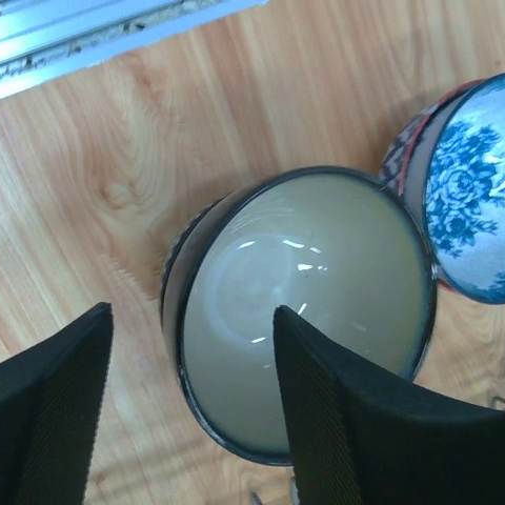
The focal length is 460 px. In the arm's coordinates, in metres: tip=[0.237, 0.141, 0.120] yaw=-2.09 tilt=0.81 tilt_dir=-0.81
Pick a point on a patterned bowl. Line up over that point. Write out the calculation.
Patterned bowl: at (499, 173)
Spot straight below the gripper: (135, 269)
Gap right in the picture ~ 0.218 m
Gap up in the picture ~ 0.060 m
Picture right, in the arm's axes = (cos(yaw), sin(yaw)) = (cos(-2.09), sin(-2.09)) = (-0.496, -0.868)
Picture up, in the arm's axes = (-sin(yaw), cos(yaw)) = (0.868, -0.496)
Move = gap right * picture right + gap up * picture up = 0.218 * (-0.496, -0.868) + 0.060 * (0.868, -0.496) = (-0.056, -0.219) m
New position = tip + move = (0.237, 0.141) + (-0.056, -0.219) = (0.181, -0.078) m
Distance to move = sqrt((-0.056)**2 + (-0.219)**2) = 0.226 m
Already lined up (within 0.02 m)? 0.226 >= 0.02, so no
